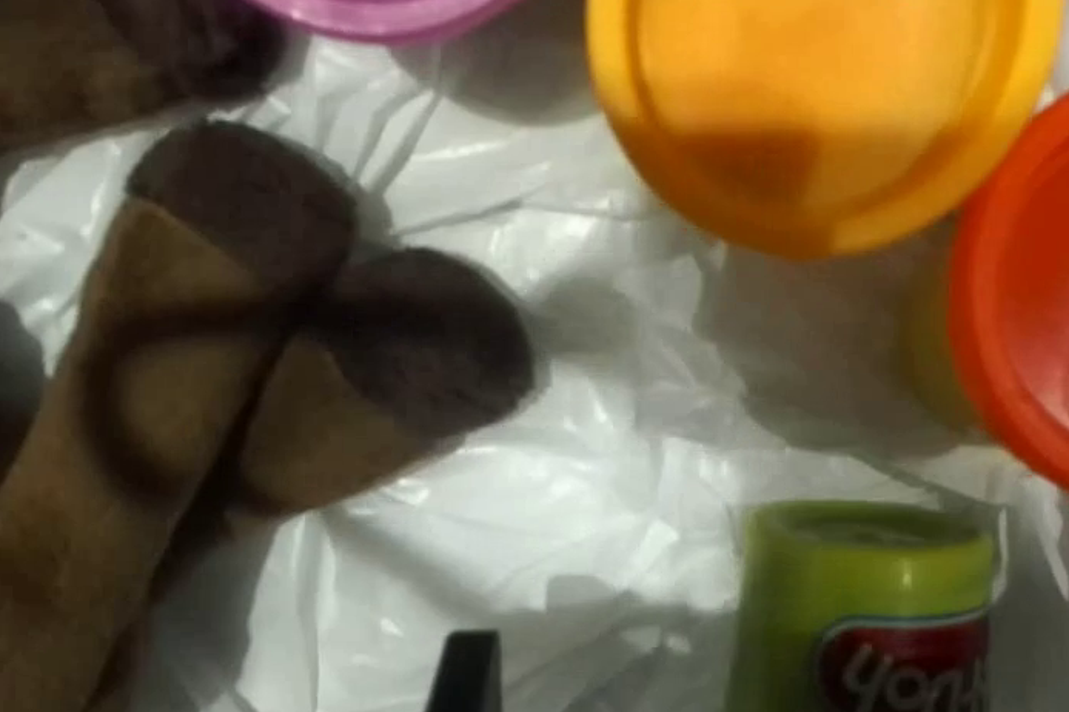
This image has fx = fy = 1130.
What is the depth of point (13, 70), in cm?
15.4
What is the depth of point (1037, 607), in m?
0.195
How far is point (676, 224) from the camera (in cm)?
17.9
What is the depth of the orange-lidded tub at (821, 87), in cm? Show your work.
Real size ≈ 4.7 cm
Opposite edges: (601, 108), (1034, 108)
Size in pixels = 1034 - 601 = 433 px
Depth = focal length × real size / size in pixels = 1130 × 4.7 / 433 = 12.3 cm
